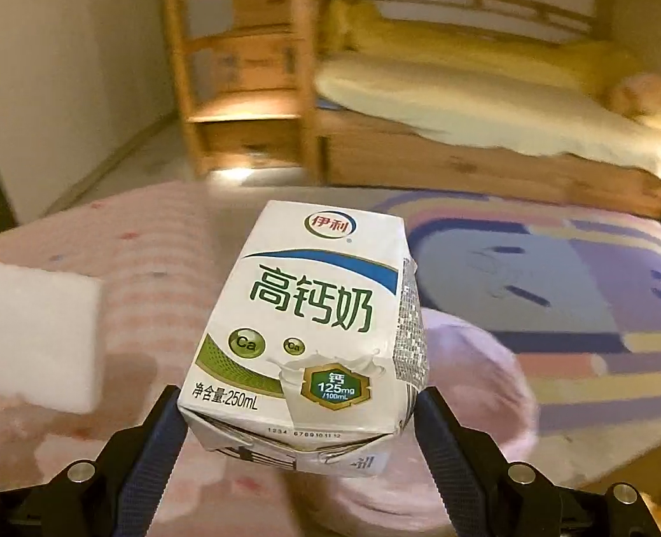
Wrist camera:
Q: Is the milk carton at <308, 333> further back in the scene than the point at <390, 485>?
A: No
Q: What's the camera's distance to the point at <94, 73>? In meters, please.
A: Estimated at 1.435 meters.
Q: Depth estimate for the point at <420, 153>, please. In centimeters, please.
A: Close to 126.6 centimeters.
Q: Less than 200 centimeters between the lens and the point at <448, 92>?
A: Yes
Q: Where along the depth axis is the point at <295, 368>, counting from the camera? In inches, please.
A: The depth is 4.6 inches.
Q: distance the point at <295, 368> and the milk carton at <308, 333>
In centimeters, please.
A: It comes to 1.4 centimeters.
